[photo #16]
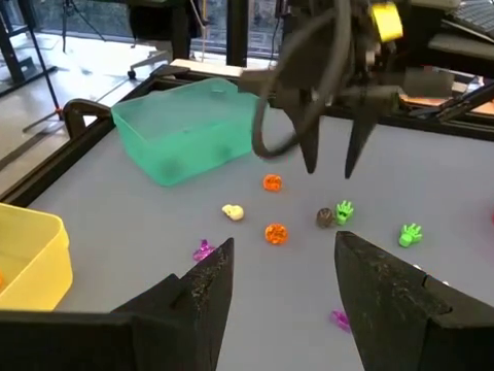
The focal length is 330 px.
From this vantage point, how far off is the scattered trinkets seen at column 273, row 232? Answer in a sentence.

The scattered trinkets seen at column 273, row 232 lie at roughly 36 centimeters from the camera.

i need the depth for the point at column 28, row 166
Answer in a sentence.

The depth of the point at column 28, row 166 is 183 centimeters.

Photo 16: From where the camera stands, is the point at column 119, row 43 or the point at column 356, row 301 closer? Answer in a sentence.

Of the point at column 119, row 43 and the point at column 356, row 301, the shallower in depth is the point at column 356, row 301.

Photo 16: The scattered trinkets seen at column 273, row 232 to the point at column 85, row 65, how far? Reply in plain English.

Straight-line distance, the scattered trinkets seen at column 273, row 232 to the point at column 85, row 65: 332 centimeters.

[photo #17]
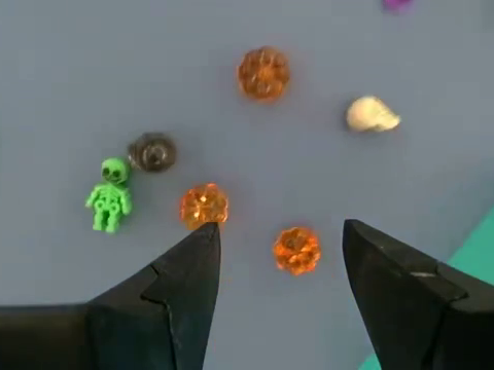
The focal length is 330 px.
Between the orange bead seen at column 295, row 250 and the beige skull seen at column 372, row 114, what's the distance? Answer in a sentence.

Taking depth into account, the orange bead seen at column 295, row 250 and the beige skull seen at column 372, row 114 are 7 centimeters apart.

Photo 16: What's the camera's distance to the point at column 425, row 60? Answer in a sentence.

The scene depth at the point at column 425, row 60 is 82 centimeters.

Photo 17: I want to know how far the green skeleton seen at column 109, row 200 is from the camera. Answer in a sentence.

Relative to the camera, the green skeleton seen at column 109, row 200 sits at a depth of 15 centimeters.

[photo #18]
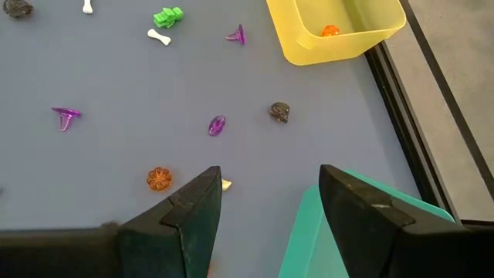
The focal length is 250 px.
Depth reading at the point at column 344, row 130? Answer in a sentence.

The camera's distance to the point at column 344, row 130 comes out to 30 centimeters.

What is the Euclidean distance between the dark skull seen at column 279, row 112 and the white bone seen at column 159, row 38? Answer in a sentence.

Measured in 3D, the distance from the dark skull seen at column 279, row 112 to the white bone seen at column 159, row 38 is 16 centimeters.

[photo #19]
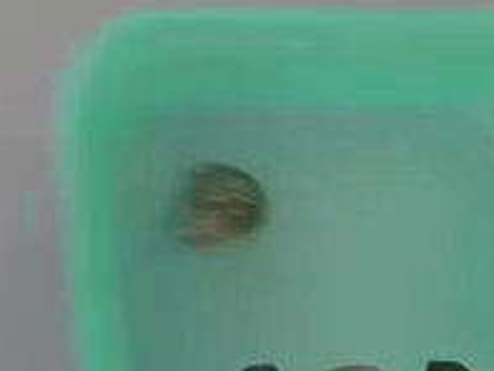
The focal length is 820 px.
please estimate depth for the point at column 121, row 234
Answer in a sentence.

From the viewpoint of this photo, the point at column 121, row 234 is 21 centimeters away.

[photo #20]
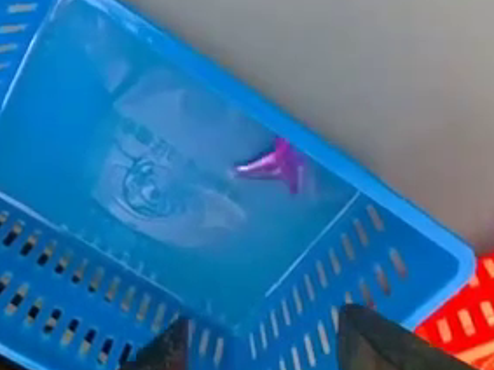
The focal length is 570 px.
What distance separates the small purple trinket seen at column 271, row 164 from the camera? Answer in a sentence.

The scene depth at the small purple trinket seen at column 271, row 164 is 20 centimeters.

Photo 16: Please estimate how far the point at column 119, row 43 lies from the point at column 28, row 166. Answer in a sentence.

The Euclidean distance from the point at column 119, row 43 to the point at column 28, row 166 measures 204 centimeters.

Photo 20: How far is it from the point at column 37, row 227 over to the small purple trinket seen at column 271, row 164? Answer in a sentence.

The Euclidean distance from the point at column 37, row 227 to the small purple trinket seen at column 271, row 164 measures 9 centimeters.

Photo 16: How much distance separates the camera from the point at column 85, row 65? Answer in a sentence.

The point at column 85, row 65 is at a depth of 307 centimeters.

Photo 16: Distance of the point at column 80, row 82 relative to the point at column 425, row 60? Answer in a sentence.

Measured point to point, the point at column 425, row 60 and the point at column 80, row 82 are 274 centimeters apart.

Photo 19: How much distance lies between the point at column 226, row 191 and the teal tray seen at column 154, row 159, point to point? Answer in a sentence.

As the crow flies, the point at column 226, row 191 to the teal tray seen at column 154, row 159 is 2 centimeters.

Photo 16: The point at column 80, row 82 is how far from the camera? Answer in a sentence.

The image puts the point at column 80, row 82 at a depth of 278 centimeters.

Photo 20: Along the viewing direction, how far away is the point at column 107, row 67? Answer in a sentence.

The range from the camera to the point at column 107, row 67 is 19 centimeters.

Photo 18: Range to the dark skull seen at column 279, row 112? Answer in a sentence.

The distance between the lens and the dark skull seen at column 279, row 112 is 28 centimeters.

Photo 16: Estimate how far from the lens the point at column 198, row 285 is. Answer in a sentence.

The point at column 198, row 285 sits 7 centimeters from the camera.

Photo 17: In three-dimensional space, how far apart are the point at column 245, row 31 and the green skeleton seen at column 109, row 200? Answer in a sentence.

Taking depth into account, the point at column 245, row 31 and the green skeleton seen at column 109, row 200 are 10 centimeters apart.

